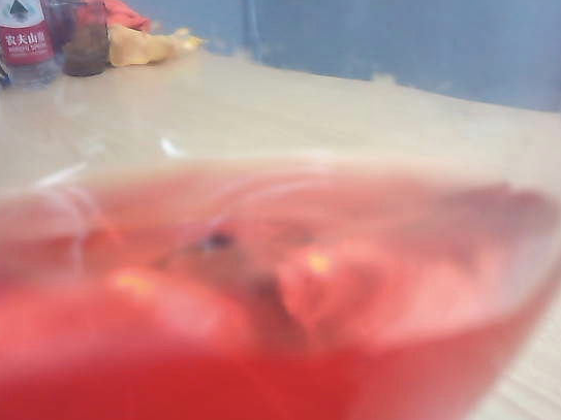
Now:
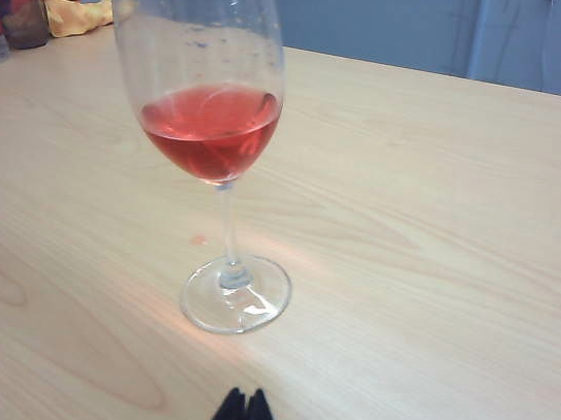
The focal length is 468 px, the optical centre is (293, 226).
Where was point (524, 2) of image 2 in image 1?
out of view
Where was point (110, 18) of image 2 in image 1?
[182, 51]
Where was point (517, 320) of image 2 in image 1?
out of view
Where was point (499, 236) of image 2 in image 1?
out of view
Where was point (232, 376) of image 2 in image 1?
out of view
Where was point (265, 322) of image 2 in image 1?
out of view
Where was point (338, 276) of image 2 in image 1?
out of view
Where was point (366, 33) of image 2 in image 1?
hidden
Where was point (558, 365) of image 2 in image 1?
out of view
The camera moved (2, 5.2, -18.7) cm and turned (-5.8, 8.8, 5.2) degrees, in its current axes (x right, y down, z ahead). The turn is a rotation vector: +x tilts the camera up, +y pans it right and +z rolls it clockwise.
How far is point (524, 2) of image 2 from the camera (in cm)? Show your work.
Same point in image 1: out of view, so can't triangulate
Estimated depth ≈ 152.5 cm
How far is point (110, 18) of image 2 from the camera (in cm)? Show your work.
Same point in image 1: (182, 51)
Lens distortion: small
Corrected for the turn = (182, 51) rotated by (5.8, -8.8, -5.2) degrees = (76, -1)
Parallax in x = 76 - 110 = -34 px
Pixels from centre = 76 - 293 = -217 px
Depth = (focal length * move right - pixels from centre * move ahead) / parallax = (468 * 2 - (-217) * (-18.7)) / (-34) = (936 - 4057.9) / (-34) = -3121.9 / (-34) = 91.8 cm
